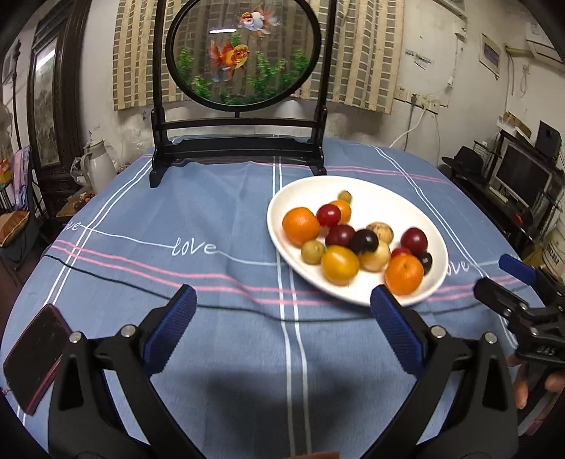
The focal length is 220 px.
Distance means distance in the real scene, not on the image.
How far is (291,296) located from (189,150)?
37.3cm

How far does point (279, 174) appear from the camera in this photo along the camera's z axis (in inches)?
16.85

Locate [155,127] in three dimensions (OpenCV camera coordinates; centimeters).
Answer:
(-25.6, -19.3, 35.1)

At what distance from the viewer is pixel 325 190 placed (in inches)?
13.79

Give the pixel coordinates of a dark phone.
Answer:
(34,357)

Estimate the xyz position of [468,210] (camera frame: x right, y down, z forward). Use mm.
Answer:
(441, -32, 373)

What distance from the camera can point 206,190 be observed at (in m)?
0.355

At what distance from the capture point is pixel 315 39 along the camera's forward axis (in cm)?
29.9

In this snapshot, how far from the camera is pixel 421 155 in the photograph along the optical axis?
1088 millimetres

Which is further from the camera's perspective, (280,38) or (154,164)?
(154,164)

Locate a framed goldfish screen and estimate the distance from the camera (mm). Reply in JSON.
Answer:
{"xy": [244, 53], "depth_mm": 310}

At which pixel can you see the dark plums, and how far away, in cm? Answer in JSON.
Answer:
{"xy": [364, 241], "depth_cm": 20.6}

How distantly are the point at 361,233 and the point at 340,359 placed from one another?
12.5 centimetres

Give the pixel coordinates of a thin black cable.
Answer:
(141, 288)

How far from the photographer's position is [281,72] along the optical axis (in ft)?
1.124

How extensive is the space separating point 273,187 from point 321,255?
19.3 centimetres

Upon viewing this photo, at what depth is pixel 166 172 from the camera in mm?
408

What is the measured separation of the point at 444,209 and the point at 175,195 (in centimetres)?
52.5

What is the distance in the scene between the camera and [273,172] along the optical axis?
0.432 meters

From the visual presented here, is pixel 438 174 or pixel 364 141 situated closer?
pixel 438 174

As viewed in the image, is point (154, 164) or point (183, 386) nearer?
point (183, 386)
